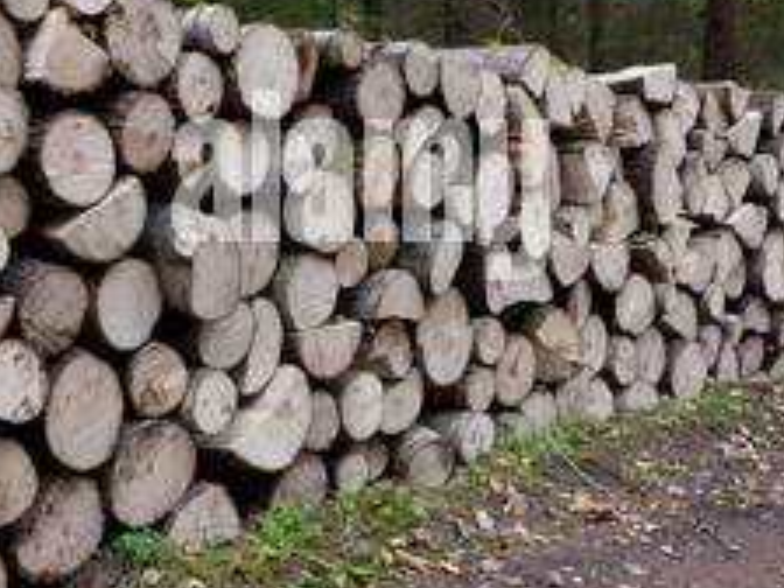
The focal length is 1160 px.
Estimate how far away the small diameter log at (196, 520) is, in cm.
400.4
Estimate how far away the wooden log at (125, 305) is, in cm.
377.7
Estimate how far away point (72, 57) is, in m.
3.553
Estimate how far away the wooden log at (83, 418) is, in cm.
363.9
